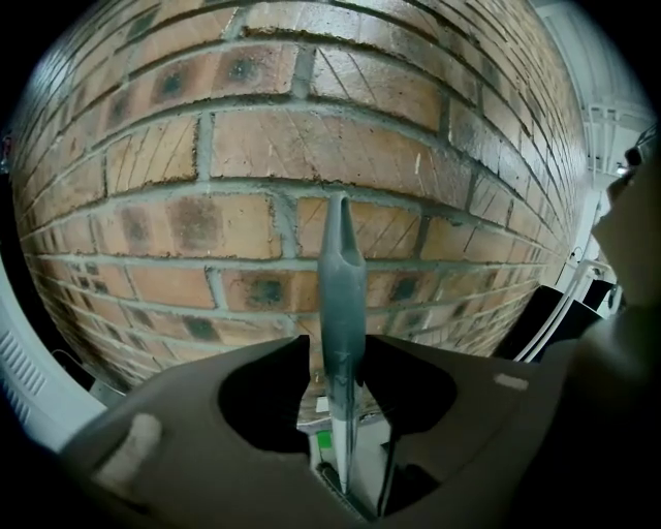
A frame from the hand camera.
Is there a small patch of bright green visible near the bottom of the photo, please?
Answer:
Yes, there is.
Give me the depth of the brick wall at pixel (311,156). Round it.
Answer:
0.09 meters
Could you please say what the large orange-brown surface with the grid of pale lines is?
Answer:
It is a brick wall with greyish mortar joints.
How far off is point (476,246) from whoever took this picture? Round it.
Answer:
0.17 meters
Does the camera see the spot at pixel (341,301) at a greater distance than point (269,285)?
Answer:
No
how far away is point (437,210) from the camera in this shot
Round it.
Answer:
0.13 meters
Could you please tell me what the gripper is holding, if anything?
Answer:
It appears to be holding a slim, grey-green object with a pointed, hollowed tip.
